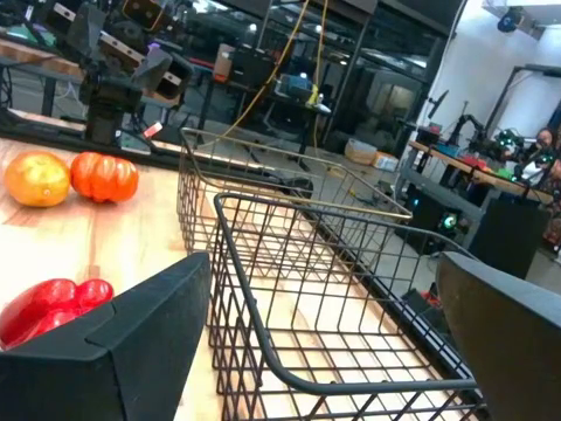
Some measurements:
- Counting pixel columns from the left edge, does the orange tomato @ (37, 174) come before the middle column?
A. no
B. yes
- B.
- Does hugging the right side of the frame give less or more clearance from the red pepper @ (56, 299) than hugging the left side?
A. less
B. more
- B.
